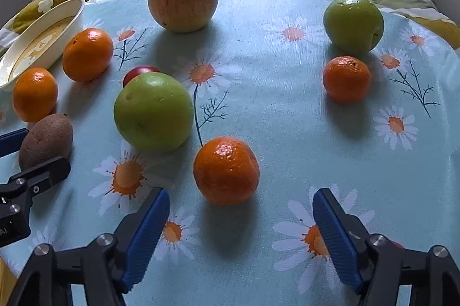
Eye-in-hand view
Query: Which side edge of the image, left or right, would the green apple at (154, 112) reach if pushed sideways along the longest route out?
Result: Right
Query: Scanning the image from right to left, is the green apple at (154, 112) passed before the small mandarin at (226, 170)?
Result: No
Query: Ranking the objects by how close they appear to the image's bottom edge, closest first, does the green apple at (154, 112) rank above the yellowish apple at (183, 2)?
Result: Yes
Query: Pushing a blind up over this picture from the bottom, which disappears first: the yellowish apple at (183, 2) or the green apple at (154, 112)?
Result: The green apple
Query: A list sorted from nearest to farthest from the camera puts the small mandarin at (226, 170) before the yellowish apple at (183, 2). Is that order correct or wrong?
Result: Correct
